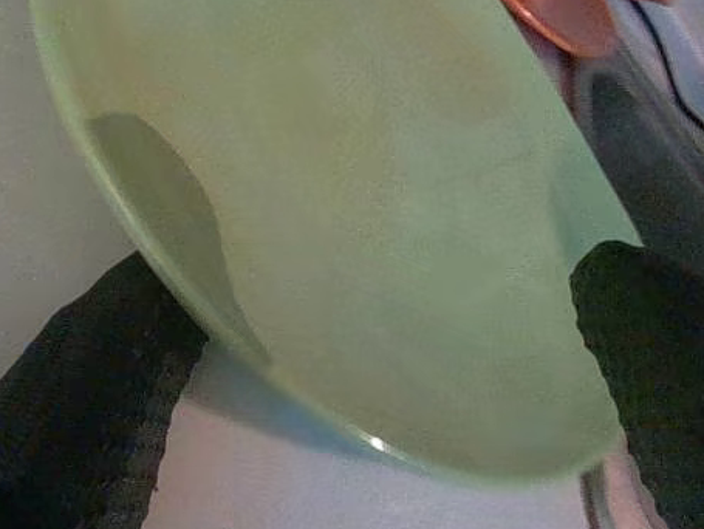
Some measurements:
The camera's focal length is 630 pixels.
(1) In this photo, does the spot at pixel (302, 126) lie less than 200 mm from the point the shot was taken from? Return a boolean.
Solution: true
(2) Which lies at a shorter distance from the camera: the spot at pixel (588, 489) or the spot at pixel (127, 285)?
Solution: spot at pixel (127, 285)
(3) hey which is further back, the spot at pixel (56, 446) or the spot at pixel (11, 225)
Solution: spot at pixel (11, 225)
(4) Find the depth of the spot at pixel (160, 246). [millimeters] A rough figure will do. Number only.
Solution: 82
